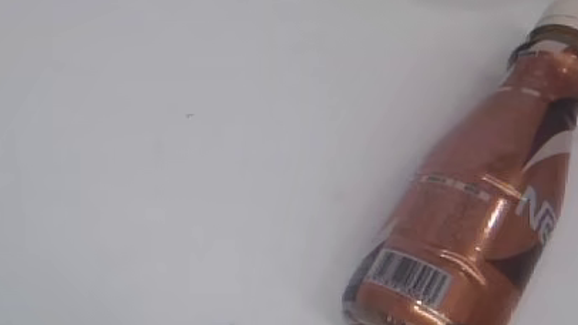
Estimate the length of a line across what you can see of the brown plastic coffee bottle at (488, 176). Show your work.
Real span: about 5.1 cm
Edge pixels: (438, 145), (557, 219)
Span in pixels = sqrt((557 - 438)^2 + (219 - 145)^2) = 140 px
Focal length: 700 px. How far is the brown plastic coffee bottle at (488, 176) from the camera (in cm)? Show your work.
Depth = focal length * real span / span in pixels = 700 * 5.1 / 140 = 25.5 cm
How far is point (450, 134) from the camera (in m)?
0.275
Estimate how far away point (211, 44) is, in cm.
32.1
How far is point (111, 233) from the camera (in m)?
0.290
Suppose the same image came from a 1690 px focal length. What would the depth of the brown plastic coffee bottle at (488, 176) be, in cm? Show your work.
Depth = focal length * real span / span in pixels = 1690 * 5.1 / 140 = 61.6 cm
